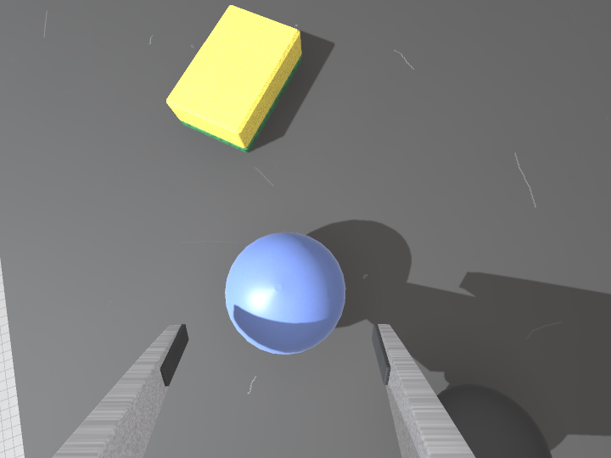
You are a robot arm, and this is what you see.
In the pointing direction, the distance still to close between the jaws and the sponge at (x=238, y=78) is 13.9 cm.
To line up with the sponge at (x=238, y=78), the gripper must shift left.
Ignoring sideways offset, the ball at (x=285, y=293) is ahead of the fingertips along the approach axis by 1.4 cm.
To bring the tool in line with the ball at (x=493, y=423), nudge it right.
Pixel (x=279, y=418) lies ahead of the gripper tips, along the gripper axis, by 1.9 cm.
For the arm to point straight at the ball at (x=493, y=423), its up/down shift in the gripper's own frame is 4.2 cm down.
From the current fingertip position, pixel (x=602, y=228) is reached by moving 21.0 cm right, 0.7 cm up and 8.4 cm forward.
